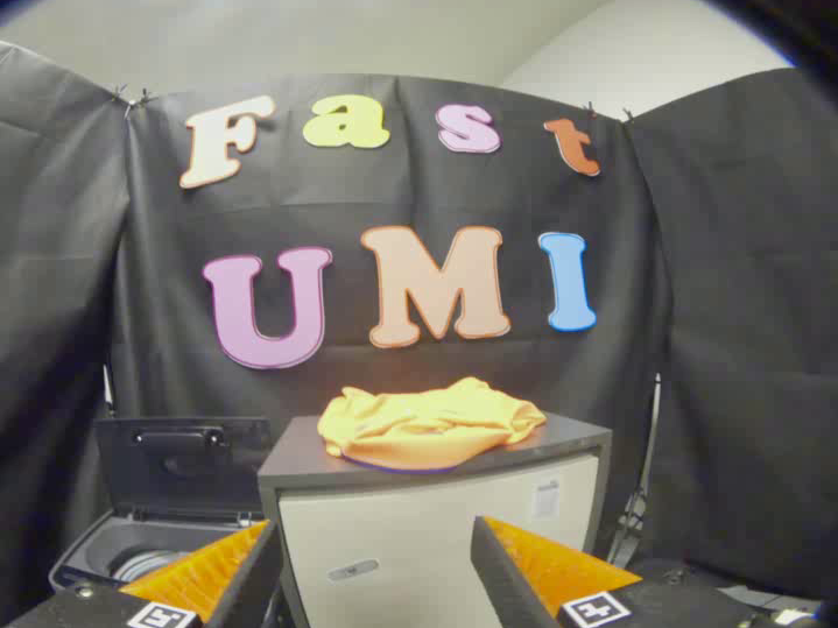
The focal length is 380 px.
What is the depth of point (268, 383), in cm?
82.0
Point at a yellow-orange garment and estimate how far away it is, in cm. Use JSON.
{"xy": [416, 432], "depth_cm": 34.3}
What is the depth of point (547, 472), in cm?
33.4
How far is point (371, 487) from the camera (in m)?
0.32
